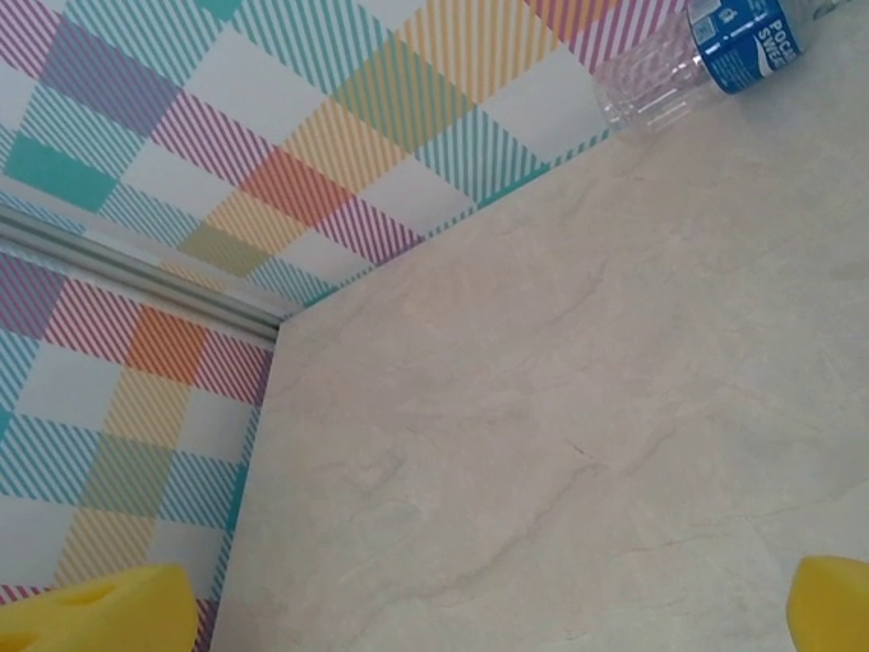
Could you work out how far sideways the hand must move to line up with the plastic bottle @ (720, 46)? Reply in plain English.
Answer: Lining my fingers up with the plastic bottle @ (720, 46) takes a sideways move of 14.2 cm right.
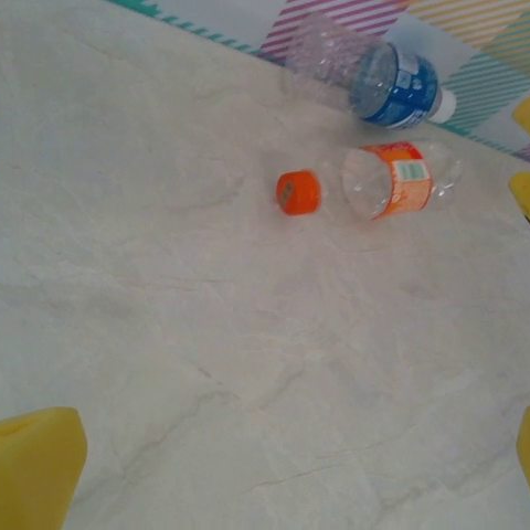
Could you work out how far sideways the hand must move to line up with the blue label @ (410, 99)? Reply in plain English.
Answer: Lining my fingers up with the blue label @ (410, 99) takes a sideways move of 9.3 cm right.
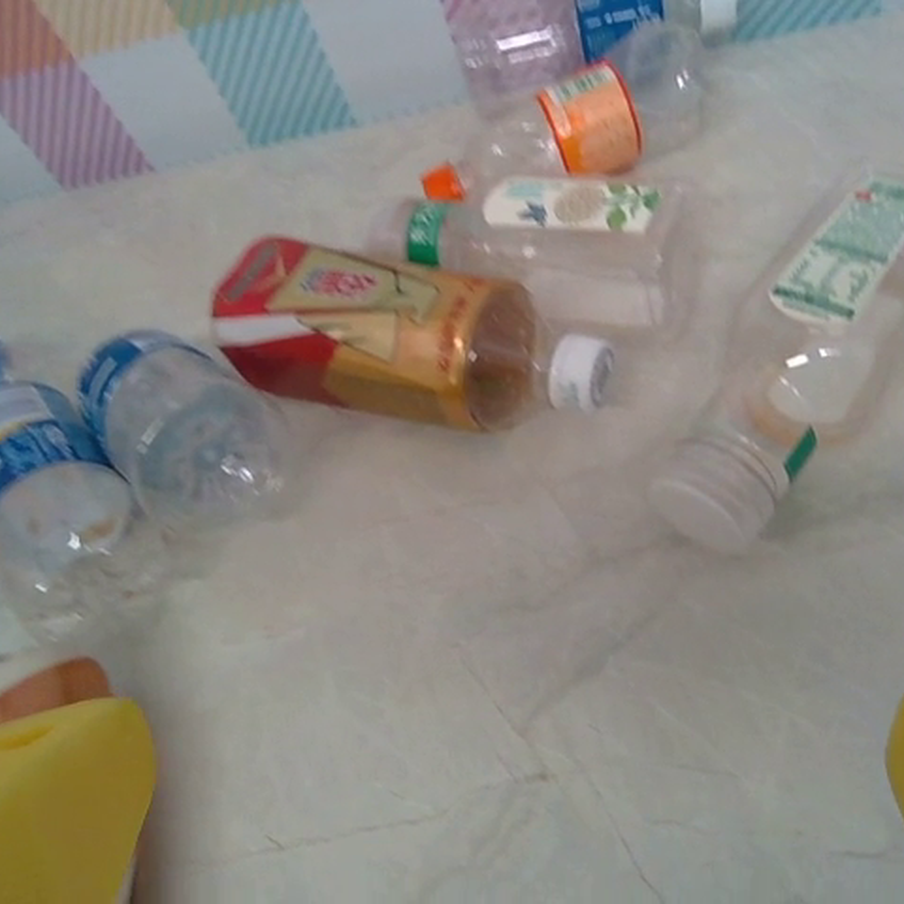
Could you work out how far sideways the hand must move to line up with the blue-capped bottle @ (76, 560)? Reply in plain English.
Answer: Lining my fingers up with the blue-capped bottle @ (76, 560) takes a sideways move of 16.6 cm left.
